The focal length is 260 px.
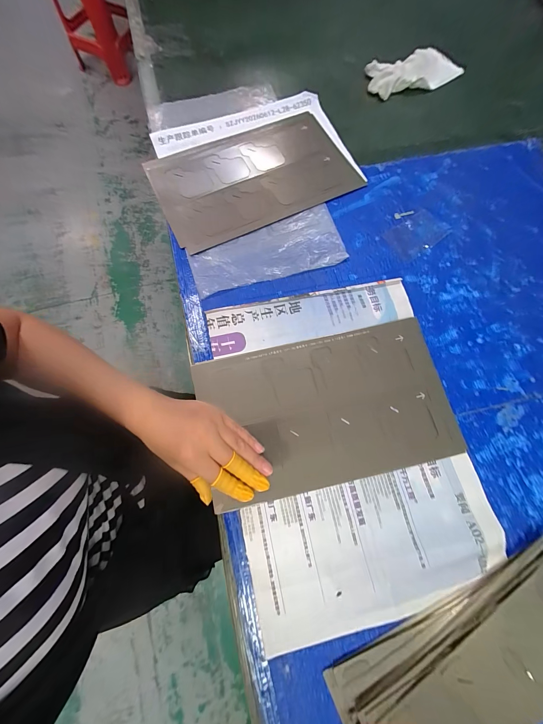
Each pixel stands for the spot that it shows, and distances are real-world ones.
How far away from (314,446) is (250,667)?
0.719ft

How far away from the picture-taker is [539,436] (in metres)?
0.312

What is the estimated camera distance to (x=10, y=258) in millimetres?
1237

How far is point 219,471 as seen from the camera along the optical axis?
0.885 feet

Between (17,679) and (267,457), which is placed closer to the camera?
(17,679)

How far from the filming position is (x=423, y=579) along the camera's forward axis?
267 millimetres

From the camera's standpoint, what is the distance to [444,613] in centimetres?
25.6

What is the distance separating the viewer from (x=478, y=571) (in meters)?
0.268

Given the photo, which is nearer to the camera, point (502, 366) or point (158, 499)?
point (502, 366)

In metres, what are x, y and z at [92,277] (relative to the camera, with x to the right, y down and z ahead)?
(-0.843, -0.401, 1.213)

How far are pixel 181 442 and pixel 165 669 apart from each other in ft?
3.635

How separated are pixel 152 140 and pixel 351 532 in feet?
2.025

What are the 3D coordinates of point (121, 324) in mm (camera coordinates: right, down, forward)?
(-671, -167, 1153)

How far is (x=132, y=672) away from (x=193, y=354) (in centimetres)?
117.2

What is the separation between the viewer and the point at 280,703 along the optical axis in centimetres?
24.7

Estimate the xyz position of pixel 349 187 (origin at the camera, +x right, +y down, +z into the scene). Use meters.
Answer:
(0.122, -0.272, 0.401)

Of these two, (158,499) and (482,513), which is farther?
(158,499)

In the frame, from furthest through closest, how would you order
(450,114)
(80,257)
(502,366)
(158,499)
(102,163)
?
(102,163) → (80,257) → (450,114) → (158,499) → (502,366)

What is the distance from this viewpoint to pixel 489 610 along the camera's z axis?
25.4cm

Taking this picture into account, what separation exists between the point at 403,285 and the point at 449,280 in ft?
0.234

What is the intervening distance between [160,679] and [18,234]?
191.3cm

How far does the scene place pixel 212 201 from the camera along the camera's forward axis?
0.387 metres

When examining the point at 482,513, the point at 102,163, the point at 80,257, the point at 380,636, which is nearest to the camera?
the point at 380,636
